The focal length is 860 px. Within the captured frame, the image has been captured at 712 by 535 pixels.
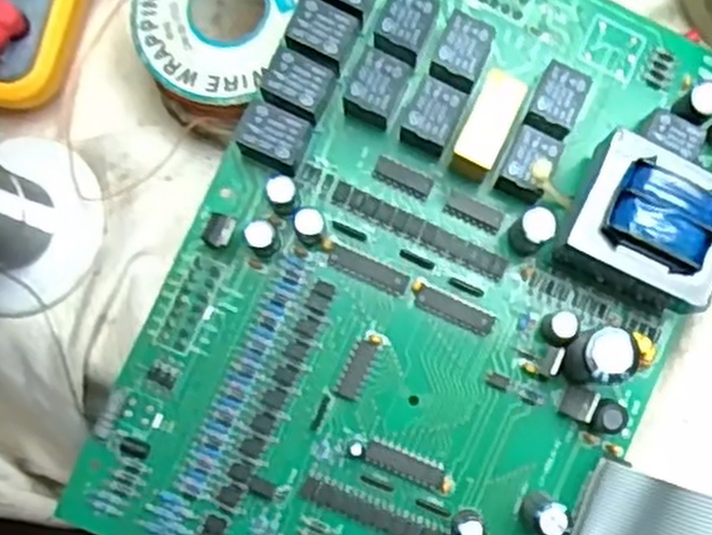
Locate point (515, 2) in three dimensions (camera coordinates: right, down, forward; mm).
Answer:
(54, -88, 292)

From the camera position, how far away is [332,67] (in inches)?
10.91

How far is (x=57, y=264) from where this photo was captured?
0.332 meters

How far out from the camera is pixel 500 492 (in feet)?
0.903

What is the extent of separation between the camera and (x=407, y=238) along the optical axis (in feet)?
0.932

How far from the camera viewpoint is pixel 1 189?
0.310 m

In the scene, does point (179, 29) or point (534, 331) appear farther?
point (179, 29)

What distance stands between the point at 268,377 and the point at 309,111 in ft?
0.275

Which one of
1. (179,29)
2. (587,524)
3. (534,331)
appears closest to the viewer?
(587,524)

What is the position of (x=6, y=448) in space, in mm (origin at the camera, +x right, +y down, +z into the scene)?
(-156, 83, 409)

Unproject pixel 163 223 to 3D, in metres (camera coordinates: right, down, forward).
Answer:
(-0.068, -0.015, 0.327)

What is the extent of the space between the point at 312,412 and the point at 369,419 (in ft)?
0.060

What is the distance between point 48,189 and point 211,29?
8.3 centimetres

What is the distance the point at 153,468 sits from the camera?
0.277 meters

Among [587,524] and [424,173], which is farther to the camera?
[424,173]

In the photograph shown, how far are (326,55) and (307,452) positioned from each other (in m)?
0.124

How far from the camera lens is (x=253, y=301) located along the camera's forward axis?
0.928ft

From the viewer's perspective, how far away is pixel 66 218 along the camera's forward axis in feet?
1.097

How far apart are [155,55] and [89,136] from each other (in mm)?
49

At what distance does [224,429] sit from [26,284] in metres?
0.105

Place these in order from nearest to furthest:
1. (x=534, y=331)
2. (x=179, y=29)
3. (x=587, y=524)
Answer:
(x=587, y=524)
(x=534, y=331)
(x=179, y=29)

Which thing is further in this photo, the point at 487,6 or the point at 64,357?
the point at 64,357

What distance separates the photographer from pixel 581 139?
0.287 meters
